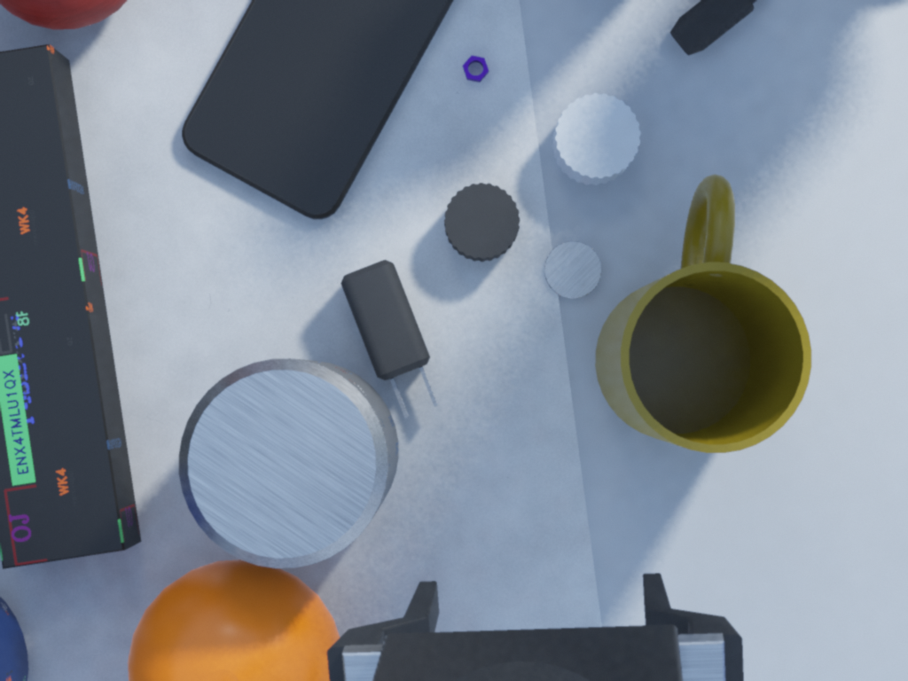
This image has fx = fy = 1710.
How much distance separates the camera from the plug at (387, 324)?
The camera is 68.3 cm from the plug at (387, 324).
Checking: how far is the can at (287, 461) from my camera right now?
60.0 cm or so.
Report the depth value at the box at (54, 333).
It's 67.5 cm away.
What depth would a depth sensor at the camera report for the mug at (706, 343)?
Approximately 70.8 cm.
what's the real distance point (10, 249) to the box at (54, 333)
approx 3.8 cm
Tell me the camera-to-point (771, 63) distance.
71.4 cm or so.
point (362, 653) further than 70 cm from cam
nope
